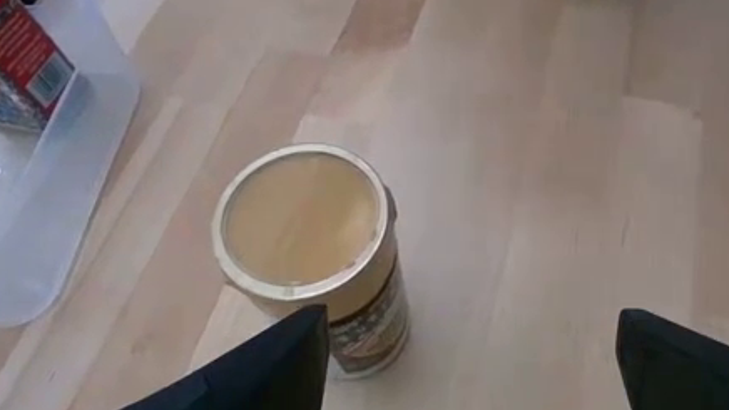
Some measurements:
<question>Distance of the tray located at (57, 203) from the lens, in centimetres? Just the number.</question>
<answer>30.1</answer>
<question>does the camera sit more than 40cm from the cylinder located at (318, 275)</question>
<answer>no</answer>
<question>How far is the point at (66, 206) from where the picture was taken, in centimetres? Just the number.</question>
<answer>30.8</answer>
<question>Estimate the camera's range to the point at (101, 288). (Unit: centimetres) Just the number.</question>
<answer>30.1</answer>
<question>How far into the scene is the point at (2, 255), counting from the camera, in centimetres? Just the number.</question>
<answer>26.9</answer>
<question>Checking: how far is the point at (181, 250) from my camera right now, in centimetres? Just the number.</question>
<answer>30.6</answer>
